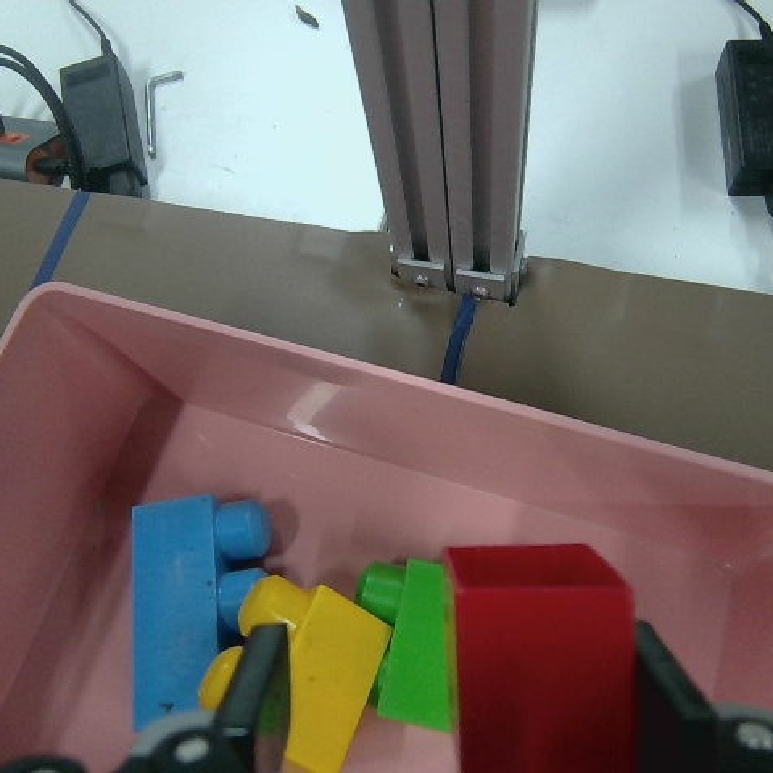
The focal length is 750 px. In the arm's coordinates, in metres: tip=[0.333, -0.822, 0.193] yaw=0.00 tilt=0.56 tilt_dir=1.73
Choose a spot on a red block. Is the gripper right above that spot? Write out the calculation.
Red block: pixel (538, 636)
Where the gripper would land: (448, 656)
Offset right in the image ≈ 0.018 m
Offset up in the image ≈ 0.002 m
Image right, in the arm's axes = (cos(yaw), sin(yaw)) = (cos(0.00), sin(0.00)) = (1.000, 0.000)
Image up, in the arm's axes = (-sin(yaw), cos(yaw)) = (0.000, 1.000)
Move = offset right · image right + offset up · image up = 0.018 · (1.000, 0.000) + 0.002 · (0.000, 1.000) = (0.018, 0.002) m
Goal = tip + move = (0.333, -0.822) + (0.018, 0.002) = (0.351, -0.820) m
Distance to move = √(0.018² + 0.002²) = 0.018 m
Lined up (within 0.02 m)? 0.018 < 0.02, so yes
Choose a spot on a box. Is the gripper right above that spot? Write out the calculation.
Box: pixel (84, 379)
Where the gripper would land: (448, 656)
Offset right in the image ≈ -0.169 m
Offset up in the image ≈ 0.141 m
Image right, in the arm's axes = (cos(yaw), sin(yaw)) = (cos(0.00), sin(0.00)) = (1.000, 0.000)
Image up, in the arm's axes = (-sin(yaw), cos(yaw)) = (0.000, 1.000)
Move = offset right · image right + offset up · image up = -0.169 · (1.000, 0.000) + 0.141 · (0.000, 1.000) = (-0.169, 0.141) m
Goal = tip + move = (0.333, -0.822) + (-0.169, 0.141) = (0.164, -0.681) m
Distance to move = √((-0.169)² + 0.141²) = 0.220 m
Lined up (within 0.02 m)? 0.220 ≥ 0.02, so no
